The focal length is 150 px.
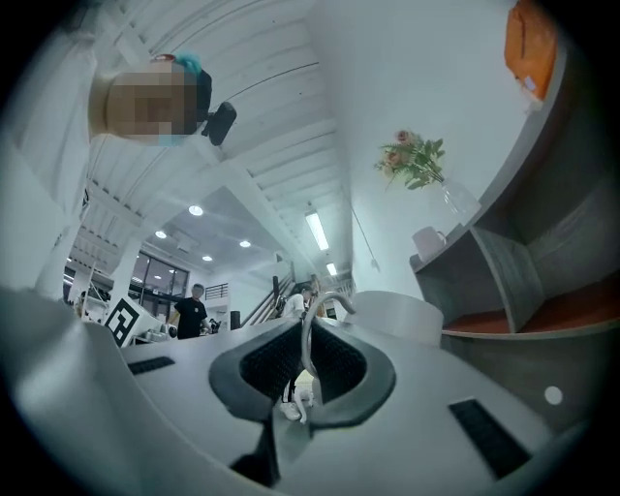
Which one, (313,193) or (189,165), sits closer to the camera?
(189,165)

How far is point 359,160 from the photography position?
40.24 inches

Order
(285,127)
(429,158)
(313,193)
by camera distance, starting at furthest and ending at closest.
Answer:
(313,193)
(285,127)
(429,158)

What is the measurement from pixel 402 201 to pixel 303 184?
160.5 centimetres

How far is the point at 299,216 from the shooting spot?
2.592 meters

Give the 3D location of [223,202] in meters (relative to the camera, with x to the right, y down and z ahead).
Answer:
(-1.314, -0.663, 2.015)

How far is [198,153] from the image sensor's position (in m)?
1.259

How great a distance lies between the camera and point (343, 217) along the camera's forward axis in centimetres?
278.5

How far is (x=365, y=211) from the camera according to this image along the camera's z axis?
136.0 cm

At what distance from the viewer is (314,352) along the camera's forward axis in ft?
0.318

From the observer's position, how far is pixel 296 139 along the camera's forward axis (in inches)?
49.14

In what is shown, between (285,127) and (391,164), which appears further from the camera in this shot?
(285,127)

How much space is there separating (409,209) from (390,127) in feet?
1.262

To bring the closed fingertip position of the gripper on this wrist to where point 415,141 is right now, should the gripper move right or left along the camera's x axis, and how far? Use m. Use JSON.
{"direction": "right", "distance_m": 0.257}

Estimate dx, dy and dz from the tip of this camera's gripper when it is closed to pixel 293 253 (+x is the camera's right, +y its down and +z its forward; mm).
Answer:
(-363, 114, 3251)

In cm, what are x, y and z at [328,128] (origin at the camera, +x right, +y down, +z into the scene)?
(19.2, -113.8, 118.6)

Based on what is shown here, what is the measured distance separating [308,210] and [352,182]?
1.132m

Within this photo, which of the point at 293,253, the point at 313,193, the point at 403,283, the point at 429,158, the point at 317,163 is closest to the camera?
the point at 429,158

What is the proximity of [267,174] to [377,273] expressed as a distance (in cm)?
181.5

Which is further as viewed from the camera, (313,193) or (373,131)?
(313,193)

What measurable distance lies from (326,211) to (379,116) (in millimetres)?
2069

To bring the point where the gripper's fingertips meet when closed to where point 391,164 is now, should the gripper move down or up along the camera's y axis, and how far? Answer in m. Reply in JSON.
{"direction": "up", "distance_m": 0.272}

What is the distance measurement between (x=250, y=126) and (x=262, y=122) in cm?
12.7

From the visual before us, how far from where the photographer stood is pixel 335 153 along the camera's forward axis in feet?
5.383

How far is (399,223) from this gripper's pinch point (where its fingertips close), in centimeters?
84.6

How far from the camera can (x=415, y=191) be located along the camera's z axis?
1.694 feet

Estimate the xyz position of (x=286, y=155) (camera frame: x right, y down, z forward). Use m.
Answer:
(-0.271, -1.082, 1.576)
